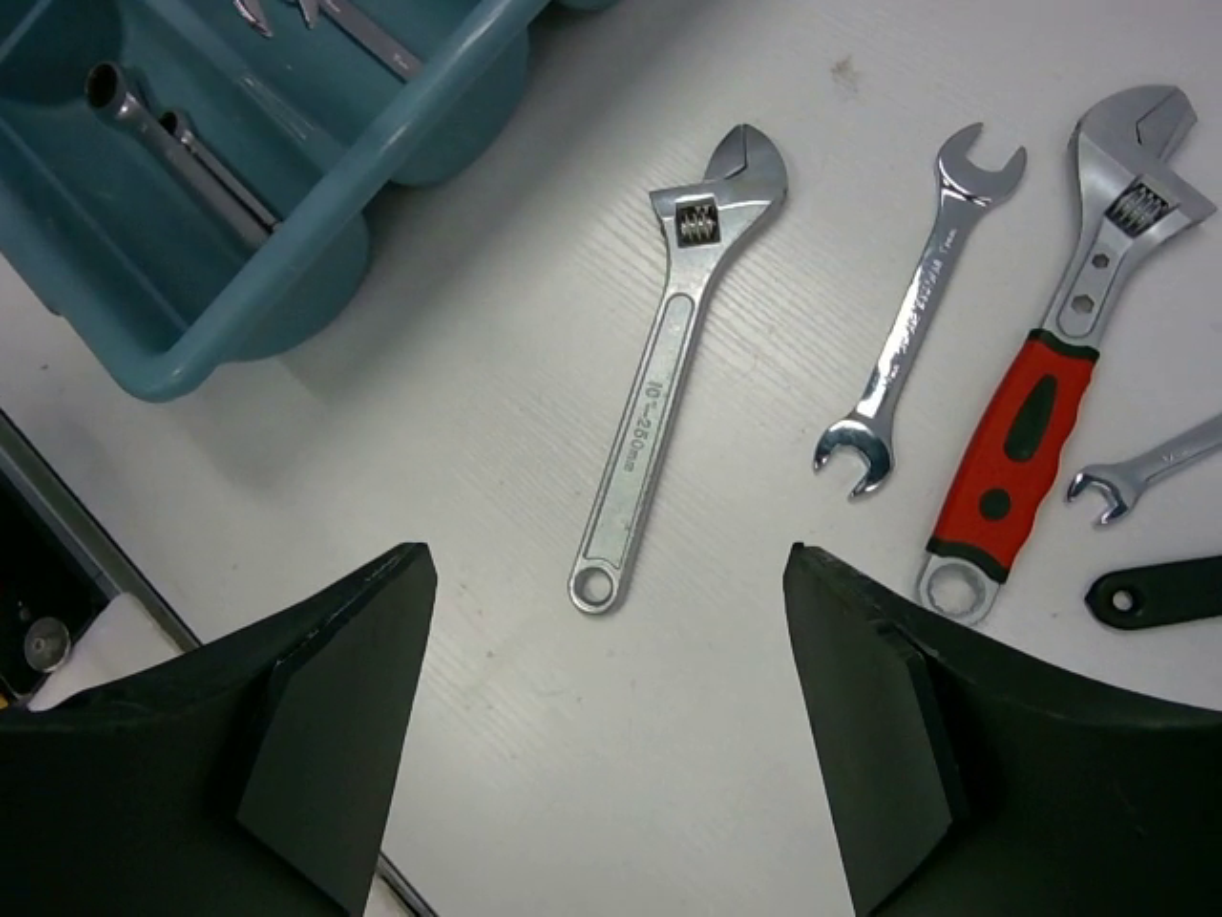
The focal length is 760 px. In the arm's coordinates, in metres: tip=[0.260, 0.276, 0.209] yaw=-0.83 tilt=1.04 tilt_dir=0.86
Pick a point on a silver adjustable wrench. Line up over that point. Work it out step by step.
Silver adjustable wrench: at (669, 381)
Spot straight below the gripper: (701, 577)
Gap right in the image ≈ -0.012 m
Gap up in the image ≈ 0.092 m
Image right, in the arm's axes = (cos(yaw), sin(yaw)) = (cos(-0.83), sin(-0.83)) = (0.675, -0.738)
Image up, in the arm's axes = (-sin(yaw), cos(yaw)) = (0.738, 0.675)
Move = gap right × image right + gap up × image up = -0.012 × (0.675, -0.738) + 0.092 × (0.738, 0.675) = (0.060, 0.071) m
New position = tip + move = (0.260, 0.276) + (0.060, 0.071) = (0.320, 0.347) m
Length of the move = √(0.060² + 0.071²) = 0.093 m
Lined up before the move (within 0.02 m)? 0.093 ≥ 0.02, so no
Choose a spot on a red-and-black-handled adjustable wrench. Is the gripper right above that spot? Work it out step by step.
Red-and-black-handled adjustable wrench: at (1053, 381)
Spot straight below the gripper: (701, 577)
Gap right in the image ≈ 0.151 m
Gap up in the image ≈ 0.079 m
Image right, in the arm's axes = (cos(yaw), sin(yaw)) = (cos(-0.83), sin(-0.83)) = (0.675, -0.738)
Image up, in the arm's axes = (-sin(yaw), cos(yaw)) = (0.738, 0.675)
Move = gap right × image right + gap up × image up = 0.151 × (0.675, -0.738) + 0.079 × (0.738, 0.675) = (0.160, -0.058) m
New position = tip + move = (0.260, 0.276) + (0.160, -0.058) = (0.420, 0.218) m
Length of the move = √(0.160² + (-0.058)²) = 0.170 m
Lined up (within 0.02 m)? 0.170 ≥ 0.02, so no
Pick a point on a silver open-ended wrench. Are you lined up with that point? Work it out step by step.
Silver open-ended wrench: at (917, 316)
Spot straight below the gripper: (701, 577)
Gap right in the image ≈ 0.102 m
Gap up in the image ≈ 0.116 m
Image right, in the arm's axes = (cos(yaw), sin(yaw)) = (cos(-0.83), sin(-0.83)) = (0.675, -0.738)
Image up, in the arm's axes = (-sin(yaw), cos(yaw)) = (0.738, 0.675)
Move = gap right × image right + gap up × image up = 0.102 × (0.675, -0.738) + 0.116 × (0.738, 0.675) = (0.154, 0.003) m
New position = tip + move = (0.260, 0.276) + (0.154, 0.003) = (0.414, 0.279) m
Length of the move = √(0.154² + 0.003²) = 0.154 m
Lined up (within 0.02 m)? 0.154 ≥ 0.02, so no
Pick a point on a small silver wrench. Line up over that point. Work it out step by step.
Small silver wrench: at (1146, 469)
Spot straight below the gripper: (701, 577)
Gap right in the image ≈ 0.188 m
Gap up in the image ≈ 0.042 m
Image right, in the arm's axes = (cos(yaw), sin(yaw)) = (cos(-0.83), sin(-0.83)) = (0.675, -0.738)
Image up, in the arm's axes = (-sin(yaw), cos(yaw)) = (0.738, 0.675)
Move = gap right × image right + gap up × image up = 0.188 × (0.675, -0.738) + 0.042 × (0.738, 0.675) = (0.158, -0.110) m
New position = tip + move = (0.260, 0.276) + (0.158, -0.110) = (0.418, 0.166) m
Length of the move = √(0.158² + (-0.110)²) = 0.193 m
Lined up before the move (within 0.02 m)? 0.193 ≥ 0.02, so no
